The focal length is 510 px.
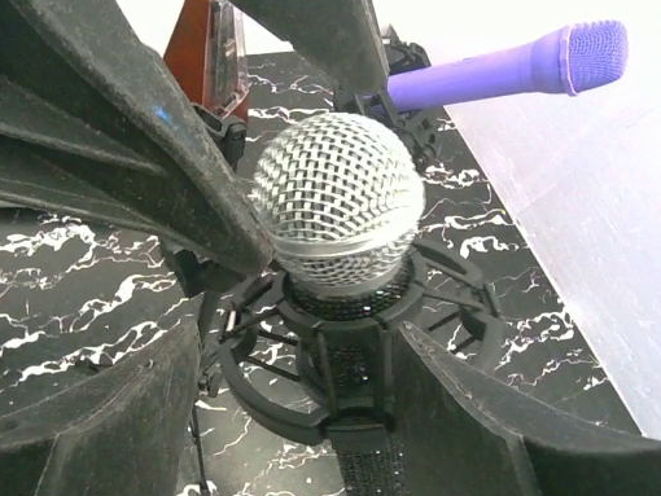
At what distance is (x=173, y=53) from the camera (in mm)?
533

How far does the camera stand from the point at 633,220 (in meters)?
0.60

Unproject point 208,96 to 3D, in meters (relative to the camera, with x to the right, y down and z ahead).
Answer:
(-0.136, -0.167, 0.559)

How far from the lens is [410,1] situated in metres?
0.84

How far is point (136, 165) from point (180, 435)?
0.225 ft

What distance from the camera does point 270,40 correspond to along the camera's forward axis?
773 mm

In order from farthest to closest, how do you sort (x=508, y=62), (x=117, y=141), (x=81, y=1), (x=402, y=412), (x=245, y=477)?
(x=245, y=477) → (x=508, y=62) → (x=402, y=412) → (x=117, y=141) → (x=81, y=1)

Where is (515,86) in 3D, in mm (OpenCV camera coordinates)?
(138, -122, 394)

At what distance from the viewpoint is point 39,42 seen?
92mm

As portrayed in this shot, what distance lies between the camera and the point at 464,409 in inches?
3.37

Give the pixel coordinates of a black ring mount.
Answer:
(332, 365)

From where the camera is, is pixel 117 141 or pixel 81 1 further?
pixel 117 141

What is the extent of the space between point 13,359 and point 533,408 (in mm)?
502

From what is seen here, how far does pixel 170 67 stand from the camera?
0.55m

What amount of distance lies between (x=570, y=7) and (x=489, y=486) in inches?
26.50

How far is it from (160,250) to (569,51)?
42.4 cm

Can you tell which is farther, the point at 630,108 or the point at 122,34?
the point at 630,108

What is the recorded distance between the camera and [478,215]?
2.379 ft
